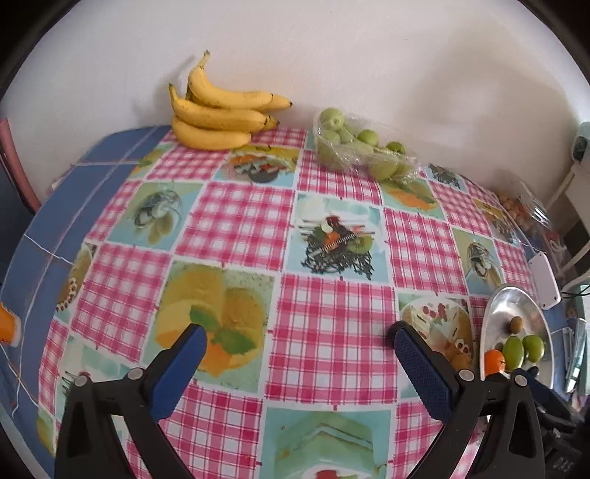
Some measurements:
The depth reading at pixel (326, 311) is 214 millimeters.
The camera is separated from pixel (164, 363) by 70 millimeters.
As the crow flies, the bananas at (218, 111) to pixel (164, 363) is 376 millimeters.
